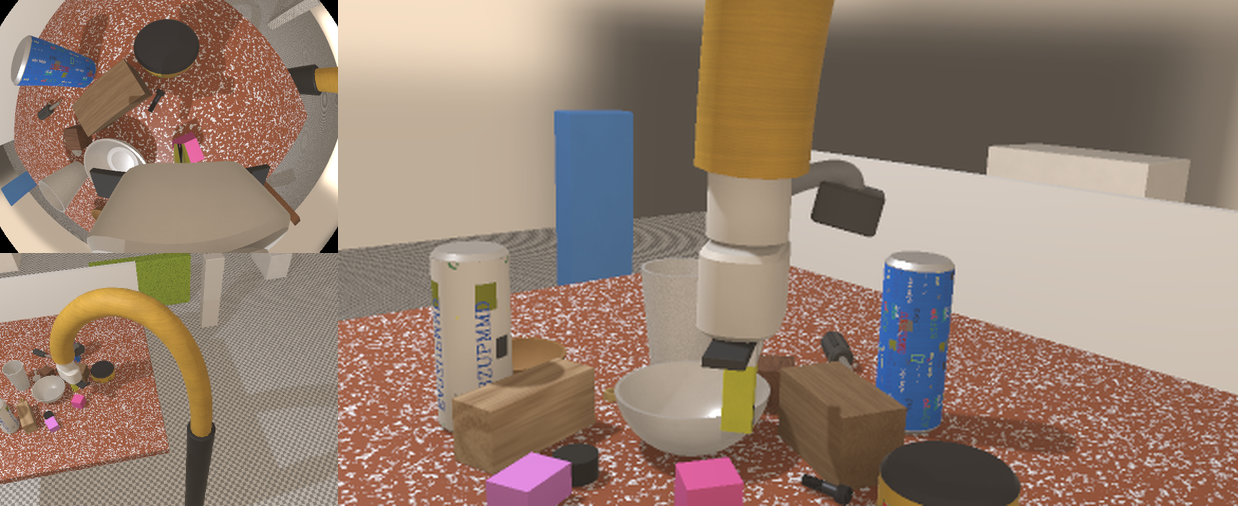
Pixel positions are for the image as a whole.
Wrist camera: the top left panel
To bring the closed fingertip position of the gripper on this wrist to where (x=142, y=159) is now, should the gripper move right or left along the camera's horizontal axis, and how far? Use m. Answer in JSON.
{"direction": "left", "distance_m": 0.046}

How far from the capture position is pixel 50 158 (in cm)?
20.8

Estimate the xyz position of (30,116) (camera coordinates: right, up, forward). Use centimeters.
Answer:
(-39.2, 2.9, 18.4)

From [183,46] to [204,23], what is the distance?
0.087 meters

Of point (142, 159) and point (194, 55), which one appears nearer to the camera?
point (194, 55)

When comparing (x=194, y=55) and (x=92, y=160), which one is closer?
(x=194, y=55)

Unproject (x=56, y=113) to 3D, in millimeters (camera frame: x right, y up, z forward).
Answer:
(-238, 29, 182)

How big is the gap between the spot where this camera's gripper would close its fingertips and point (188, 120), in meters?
0.065

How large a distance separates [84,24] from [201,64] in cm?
24.9

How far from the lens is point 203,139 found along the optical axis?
188 millimetres

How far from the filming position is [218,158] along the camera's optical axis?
19.5 centimetres

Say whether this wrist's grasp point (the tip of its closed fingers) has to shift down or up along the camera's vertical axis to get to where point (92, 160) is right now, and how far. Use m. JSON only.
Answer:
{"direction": "down", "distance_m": 0.029}

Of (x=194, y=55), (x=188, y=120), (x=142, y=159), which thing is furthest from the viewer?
(x=188, y=120)

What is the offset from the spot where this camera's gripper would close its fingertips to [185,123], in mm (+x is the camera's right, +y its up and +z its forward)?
(14, 33, 50)

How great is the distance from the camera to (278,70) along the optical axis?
6.16 inches

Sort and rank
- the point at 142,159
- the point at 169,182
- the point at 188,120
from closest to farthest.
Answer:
the point at 169,182 → the point at 142,159 → the point at 188,120

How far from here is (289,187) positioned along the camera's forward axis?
1.239 m

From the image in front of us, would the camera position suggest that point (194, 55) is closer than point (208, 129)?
Yes

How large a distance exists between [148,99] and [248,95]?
0.165 m

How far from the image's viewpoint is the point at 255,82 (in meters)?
0.166

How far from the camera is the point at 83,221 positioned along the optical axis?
26.3 centimetres

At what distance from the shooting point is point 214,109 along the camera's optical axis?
0.178 metres

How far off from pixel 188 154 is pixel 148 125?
75 mm

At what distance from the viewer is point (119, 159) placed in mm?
194

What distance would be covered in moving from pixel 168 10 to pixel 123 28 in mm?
83

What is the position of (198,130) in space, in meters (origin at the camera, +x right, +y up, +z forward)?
(0.046, -0.007, 0.185)

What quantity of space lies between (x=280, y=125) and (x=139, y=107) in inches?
10.95
